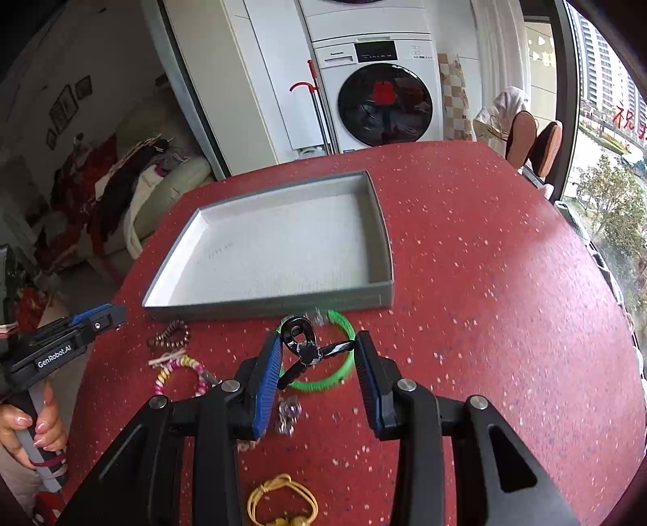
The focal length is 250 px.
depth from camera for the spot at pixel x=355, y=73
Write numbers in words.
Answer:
Ninety-one centimetres
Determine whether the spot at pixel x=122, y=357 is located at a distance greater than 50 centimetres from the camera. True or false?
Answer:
False
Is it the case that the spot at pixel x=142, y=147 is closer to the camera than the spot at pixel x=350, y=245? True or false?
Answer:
False
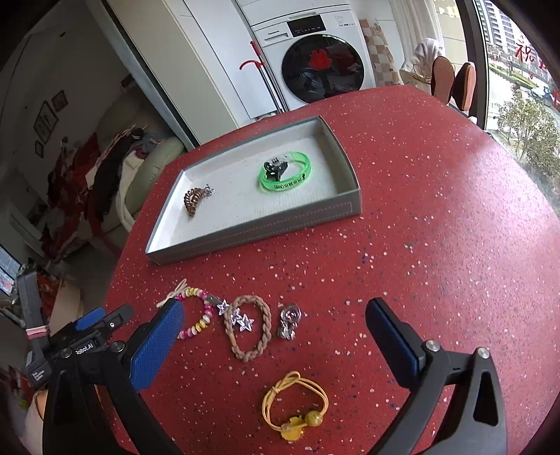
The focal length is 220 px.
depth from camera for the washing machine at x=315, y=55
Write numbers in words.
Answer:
Eighty-eight centimetres
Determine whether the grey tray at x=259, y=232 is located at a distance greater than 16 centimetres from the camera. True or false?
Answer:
True
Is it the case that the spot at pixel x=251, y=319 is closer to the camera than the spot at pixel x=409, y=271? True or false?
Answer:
False
